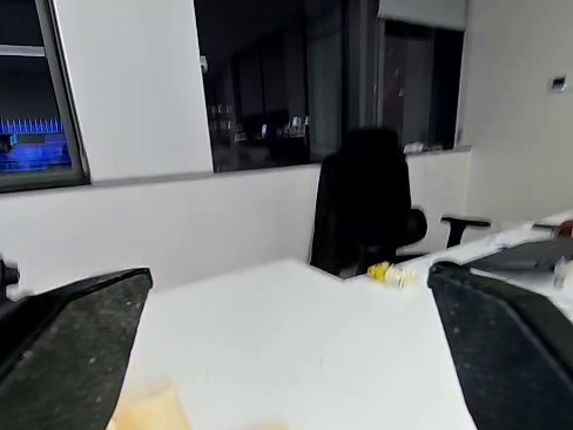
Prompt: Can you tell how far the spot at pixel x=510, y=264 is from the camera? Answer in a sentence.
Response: The spot at pixel x=510, y=264 has a depth from the camera of 79.9 cm.

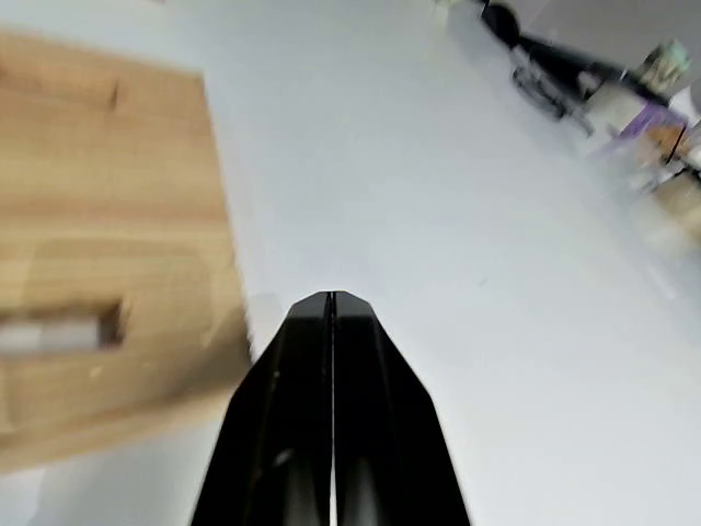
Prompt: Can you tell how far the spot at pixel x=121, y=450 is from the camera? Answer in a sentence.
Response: The spot at pixel x=121, y=450 has a depth from the camera of 9.0 cm.

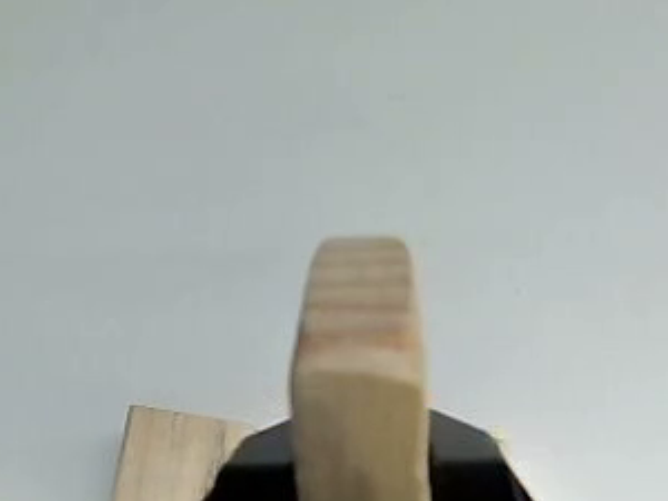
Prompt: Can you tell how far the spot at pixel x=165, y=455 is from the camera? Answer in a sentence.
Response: The spot at pixel x=165, y=455 has a depth from the camera of 17.3 cm.

